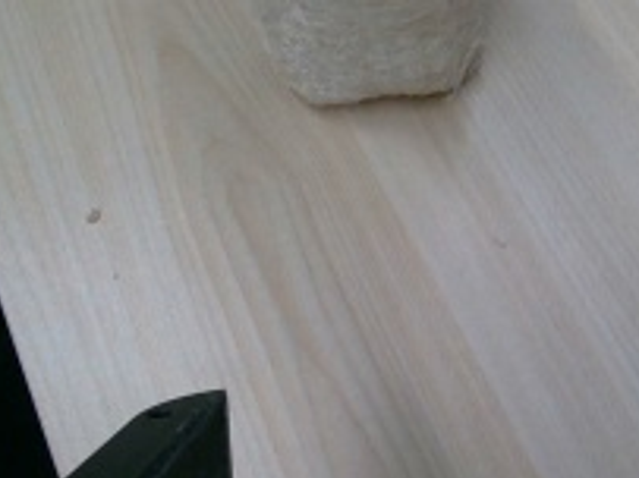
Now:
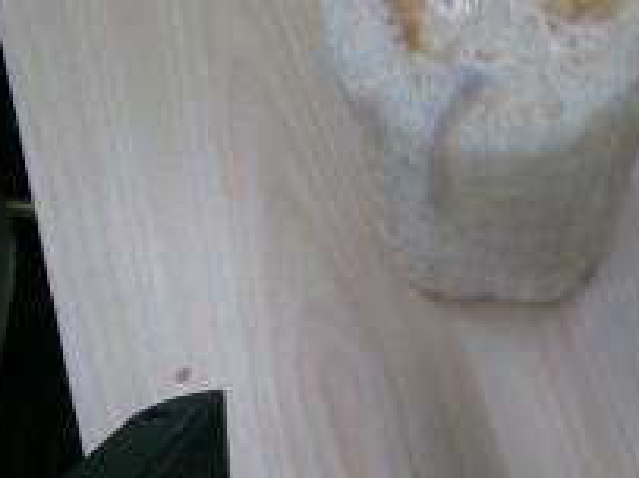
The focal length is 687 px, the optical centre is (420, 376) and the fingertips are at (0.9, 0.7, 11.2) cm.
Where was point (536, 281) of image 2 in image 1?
[416, 61]
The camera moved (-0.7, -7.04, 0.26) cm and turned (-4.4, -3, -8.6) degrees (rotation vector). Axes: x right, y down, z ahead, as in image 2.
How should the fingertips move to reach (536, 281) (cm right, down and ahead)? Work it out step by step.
In image 1: (416, 61)
Lens distortion: small
With the camera's turn undone = (416, 61) rotated by (4.4, 3, 8.6) degrees = (506, 0)
Shift in y = 0 - 281 = -281 px
Pixels from centre = 0 - 376 = -376 px
Depth = (focal length × move down - pixels from centre × move ahead) / shift = (687 × (-7.04) - (-376) × 0.26) / (-281) = (-4836.48 - (-97.76)) / (-281) = -4738.72 / (-281) = 16.9 cm
Right of the camera = (x - centre x) × depth / focal length = (536 - 420) × 16.9 / 687 = 2.9 cm
Down from the camera = (y - centre y) × depth / focal length = (281 - 376) × 16.9 / 687 = -2.3 cm
Offset = (right, down, depth) - fingertips = (2.9, -2.3, 16.9) - (0.9, 0.7, 11.2) = (2.0, -3.0, 5.7) cm
Would the fingertips close on that exact spot? no
